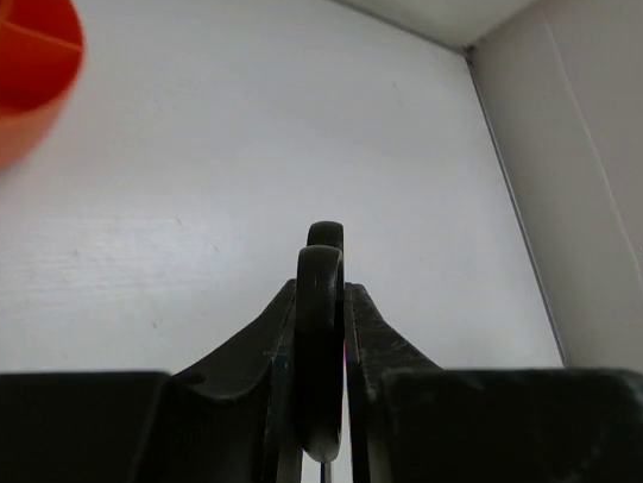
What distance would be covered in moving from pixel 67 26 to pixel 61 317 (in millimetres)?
198

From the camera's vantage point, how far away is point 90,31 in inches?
16.46

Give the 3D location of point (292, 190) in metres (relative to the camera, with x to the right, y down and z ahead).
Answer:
(-0.031, -0.055, 0.513)

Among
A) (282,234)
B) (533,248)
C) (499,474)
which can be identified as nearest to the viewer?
(499,474)

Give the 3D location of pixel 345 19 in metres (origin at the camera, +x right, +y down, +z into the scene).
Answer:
(0.035, -0.324, 0.675)

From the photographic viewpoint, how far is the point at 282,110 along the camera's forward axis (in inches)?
21.22

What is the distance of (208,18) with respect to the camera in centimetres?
51.0

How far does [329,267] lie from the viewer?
0.373ft

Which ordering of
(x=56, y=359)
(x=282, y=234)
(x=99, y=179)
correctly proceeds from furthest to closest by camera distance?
(x=282, y=234) > (x=99, y=179) > (x=56, y=359)

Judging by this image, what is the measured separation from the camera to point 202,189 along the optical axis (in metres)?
0.44

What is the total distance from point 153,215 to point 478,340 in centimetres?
47.1

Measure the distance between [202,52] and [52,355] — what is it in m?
0.33

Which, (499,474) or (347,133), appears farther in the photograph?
(347,133)

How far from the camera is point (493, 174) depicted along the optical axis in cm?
83.2

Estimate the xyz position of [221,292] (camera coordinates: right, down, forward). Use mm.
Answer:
(-89, 45, 424)

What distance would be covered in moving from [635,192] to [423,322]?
0.47 m

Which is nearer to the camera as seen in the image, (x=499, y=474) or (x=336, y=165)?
(x=499, y=474)

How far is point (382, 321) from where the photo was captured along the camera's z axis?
106mm

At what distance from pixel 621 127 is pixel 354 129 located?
19.24 inches

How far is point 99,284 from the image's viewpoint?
36.1 centimetres

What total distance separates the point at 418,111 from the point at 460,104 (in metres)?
0.15

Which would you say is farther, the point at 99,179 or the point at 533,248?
the point at 533,248

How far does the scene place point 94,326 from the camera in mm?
351
